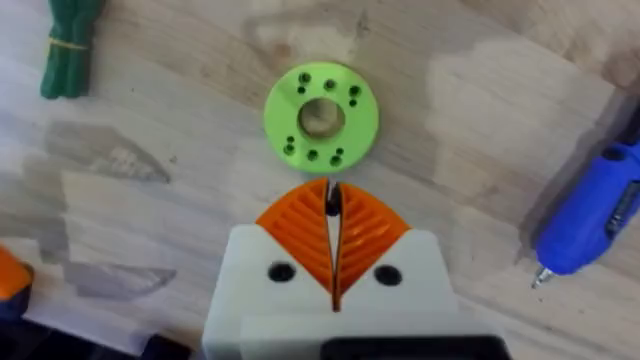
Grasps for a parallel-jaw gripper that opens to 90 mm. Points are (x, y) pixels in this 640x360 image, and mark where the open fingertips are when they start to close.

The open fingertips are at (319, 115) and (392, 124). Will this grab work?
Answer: Yes

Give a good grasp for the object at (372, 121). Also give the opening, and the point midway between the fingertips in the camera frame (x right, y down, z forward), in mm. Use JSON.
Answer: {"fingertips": [[323, 116], [388, 122]], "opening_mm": 54, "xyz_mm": [26, -45, 296]}

